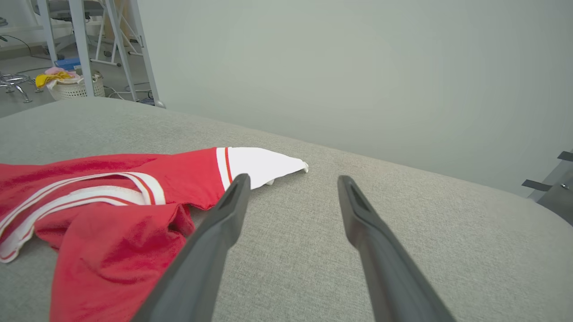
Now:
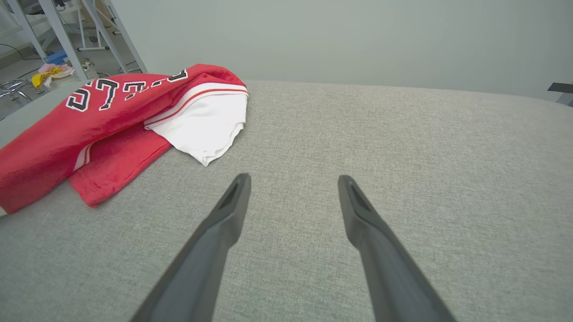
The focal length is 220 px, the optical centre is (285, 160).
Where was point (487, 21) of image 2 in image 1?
[473, 120]
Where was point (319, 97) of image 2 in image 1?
[328, 162]
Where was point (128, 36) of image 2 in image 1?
[150, 65]
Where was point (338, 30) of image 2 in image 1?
[346, 103]
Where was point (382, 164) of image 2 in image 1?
hidden
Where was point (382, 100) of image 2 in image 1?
[384, 176]
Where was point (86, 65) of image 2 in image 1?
[95, 77]
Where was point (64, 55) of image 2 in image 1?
[77, 63]
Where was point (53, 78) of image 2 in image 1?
[57, 82]
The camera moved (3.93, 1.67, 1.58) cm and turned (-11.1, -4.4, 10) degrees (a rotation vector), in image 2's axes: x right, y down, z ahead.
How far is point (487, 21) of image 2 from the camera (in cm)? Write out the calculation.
In image 1: (473, 120)
Lens distortion: too large to triangulate
Estimated depth ≈ 41.1 cm
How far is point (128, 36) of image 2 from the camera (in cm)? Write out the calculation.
In image 1: (150, 65)
Lens distortion: too large to triangulate
Estimated depth ≈ 67.4 cm
